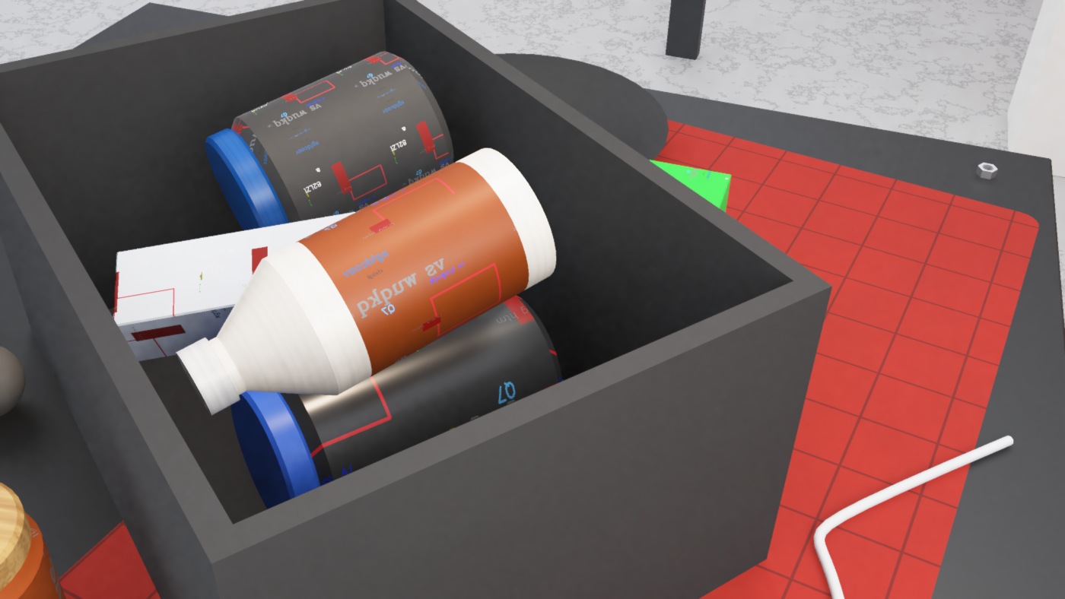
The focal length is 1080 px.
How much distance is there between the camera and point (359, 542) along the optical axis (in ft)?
1.158

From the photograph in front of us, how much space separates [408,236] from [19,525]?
18.8 centimetres

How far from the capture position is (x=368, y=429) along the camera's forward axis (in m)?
0.504

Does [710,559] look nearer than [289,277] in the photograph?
No

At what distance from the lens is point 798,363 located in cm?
45.5

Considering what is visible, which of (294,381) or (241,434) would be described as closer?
(294,381)

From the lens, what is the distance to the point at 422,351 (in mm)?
528

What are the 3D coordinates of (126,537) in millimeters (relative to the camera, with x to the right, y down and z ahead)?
(-203, 119, 542)

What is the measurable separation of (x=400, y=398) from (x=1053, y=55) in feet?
7.381

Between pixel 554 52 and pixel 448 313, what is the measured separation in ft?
8.477

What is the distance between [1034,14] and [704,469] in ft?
10.750

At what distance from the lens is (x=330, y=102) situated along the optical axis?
1.874ft

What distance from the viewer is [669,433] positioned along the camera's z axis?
1.398 ft

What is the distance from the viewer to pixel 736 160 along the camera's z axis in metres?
0.858

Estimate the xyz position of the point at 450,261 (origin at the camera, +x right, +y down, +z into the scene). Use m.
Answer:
(-0.035, -0.016, 0.459)

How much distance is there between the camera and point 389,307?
1.474 feet

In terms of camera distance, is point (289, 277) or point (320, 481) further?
point (320, 481)
